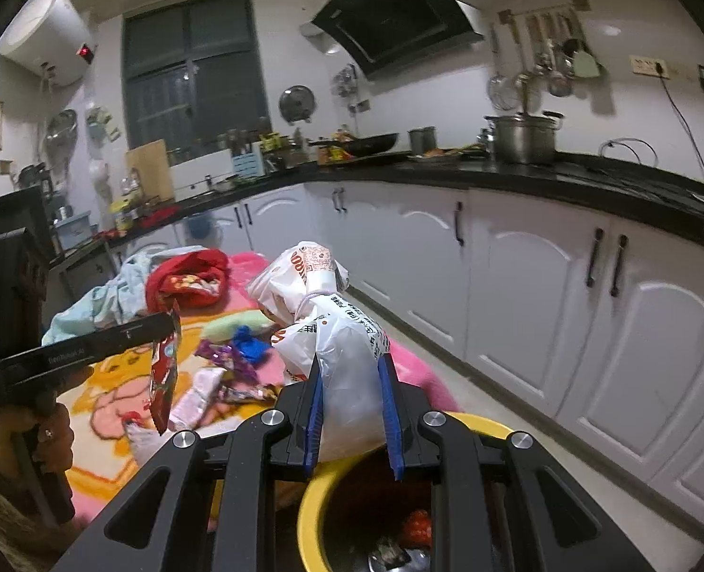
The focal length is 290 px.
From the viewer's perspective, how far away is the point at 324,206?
157.8cm

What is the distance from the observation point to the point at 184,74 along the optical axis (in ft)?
5.17

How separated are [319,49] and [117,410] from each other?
2.69 meters

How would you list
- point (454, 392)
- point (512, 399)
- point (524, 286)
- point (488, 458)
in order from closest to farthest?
1. point (488, 458)
2. point (524, 286)
3. point (512, 399)
4. point (454, 392)

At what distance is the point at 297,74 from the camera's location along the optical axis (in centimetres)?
187.4

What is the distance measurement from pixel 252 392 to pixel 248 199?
4.843ft

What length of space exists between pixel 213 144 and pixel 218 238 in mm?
917

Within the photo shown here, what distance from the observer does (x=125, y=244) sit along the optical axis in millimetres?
1267

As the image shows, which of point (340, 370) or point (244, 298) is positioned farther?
point (244, 298)

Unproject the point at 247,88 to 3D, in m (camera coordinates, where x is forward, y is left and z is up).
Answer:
(1.827, 0.833, 1.583)

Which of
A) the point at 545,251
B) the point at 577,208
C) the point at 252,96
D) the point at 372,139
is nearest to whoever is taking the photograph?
the point at 577,208

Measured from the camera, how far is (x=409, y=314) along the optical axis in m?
1.18

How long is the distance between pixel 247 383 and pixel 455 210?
672 millimetres

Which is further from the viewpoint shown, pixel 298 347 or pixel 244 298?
pixel 244 298

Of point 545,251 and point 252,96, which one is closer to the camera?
point 545,251

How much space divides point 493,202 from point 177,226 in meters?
1.53

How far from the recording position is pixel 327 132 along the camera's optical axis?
213.4 cm

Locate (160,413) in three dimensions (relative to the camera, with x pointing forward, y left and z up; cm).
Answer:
(14.5, 12.4, -8.2)

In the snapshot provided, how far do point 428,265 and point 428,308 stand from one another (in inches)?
6.99

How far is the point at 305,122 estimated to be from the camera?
2048mm

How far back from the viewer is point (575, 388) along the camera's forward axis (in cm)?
54.1

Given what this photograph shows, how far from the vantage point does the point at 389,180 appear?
968 millimetres

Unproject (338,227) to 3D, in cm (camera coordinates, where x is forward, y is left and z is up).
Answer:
(151.5, 7.0, 30.6)
